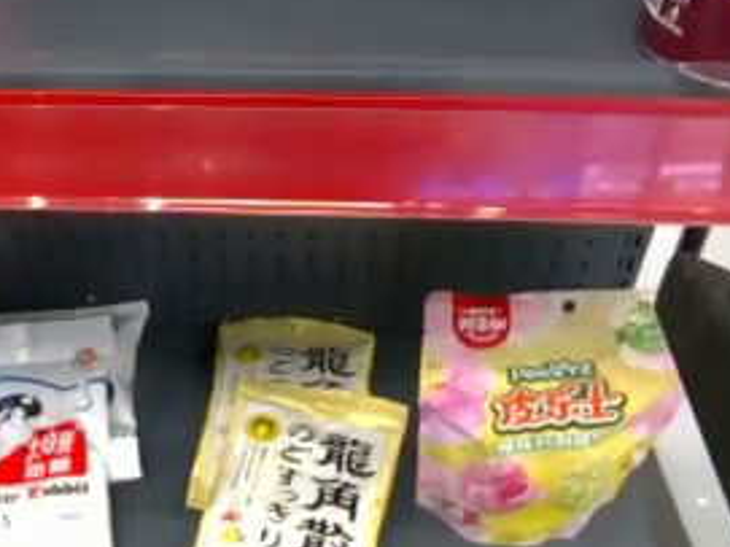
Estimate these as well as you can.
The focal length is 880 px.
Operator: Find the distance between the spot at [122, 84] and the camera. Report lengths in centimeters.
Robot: around 28.8 cm
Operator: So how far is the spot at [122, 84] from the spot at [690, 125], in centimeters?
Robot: around 18.0 cm
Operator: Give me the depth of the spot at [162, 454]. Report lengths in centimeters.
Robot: around 67.6 cm
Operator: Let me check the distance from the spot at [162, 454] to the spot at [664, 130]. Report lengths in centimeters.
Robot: around 49.3 cm
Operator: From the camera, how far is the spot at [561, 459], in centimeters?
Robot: around 59.5 cm
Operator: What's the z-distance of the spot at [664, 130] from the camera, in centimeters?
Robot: around 29.4 cm
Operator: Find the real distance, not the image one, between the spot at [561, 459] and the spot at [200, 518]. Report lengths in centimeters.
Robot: around 25.8 cm
